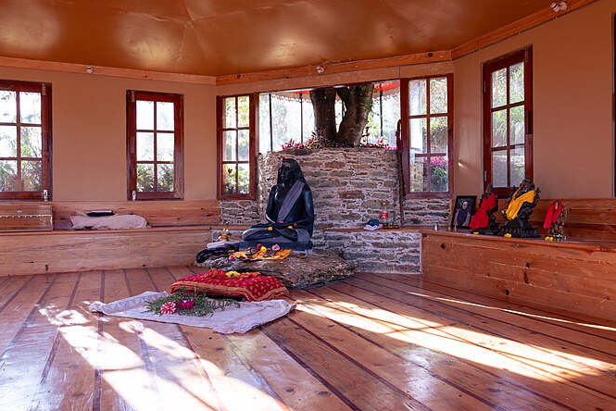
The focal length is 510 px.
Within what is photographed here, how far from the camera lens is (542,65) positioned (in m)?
5.93

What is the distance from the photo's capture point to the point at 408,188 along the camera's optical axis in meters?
7.68

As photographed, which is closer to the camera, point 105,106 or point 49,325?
point 49,325

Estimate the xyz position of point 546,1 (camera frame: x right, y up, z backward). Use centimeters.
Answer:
(270, 231, -563)

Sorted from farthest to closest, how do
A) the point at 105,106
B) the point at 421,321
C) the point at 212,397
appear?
the point at 105,106, the point at 421,321, the point at 212,397

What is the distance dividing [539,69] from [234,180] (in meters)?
5.16

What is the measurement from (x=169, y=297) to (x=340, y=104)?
8090 millimetres

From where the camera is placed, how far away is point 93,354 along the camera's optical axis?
11.9 feet

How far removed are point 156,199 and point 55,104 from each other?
212 centimetres

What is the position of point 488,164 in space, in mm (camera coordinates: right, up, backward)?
(2446, 558, -6779)

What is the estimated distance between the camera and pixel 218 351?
368cm

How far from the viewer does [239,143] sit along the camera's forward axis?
8895mm

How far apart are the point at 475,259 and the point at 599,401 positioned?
331cm

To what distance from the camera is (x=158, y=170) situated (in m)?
8.74

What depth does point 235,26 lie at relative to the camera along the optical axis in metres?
7.35

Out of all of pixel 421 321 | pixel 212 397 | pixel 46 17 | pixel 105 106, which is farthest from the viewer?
pixel 105 106

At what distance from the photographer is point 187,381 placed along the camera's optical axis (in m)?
3.05

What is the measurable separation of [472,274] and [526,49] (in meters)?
2.86

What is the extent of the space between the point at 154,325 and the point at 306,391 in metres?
2.07

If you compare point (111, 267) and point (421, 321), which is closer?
point (421, 321)

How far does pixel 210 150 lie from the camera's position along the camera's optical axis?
8.95 meters

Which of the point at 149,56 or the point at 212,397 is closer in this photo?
the point at 212,397

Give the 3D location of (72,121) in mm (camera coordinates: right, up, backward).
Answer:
(-3734, 1334, -8208)
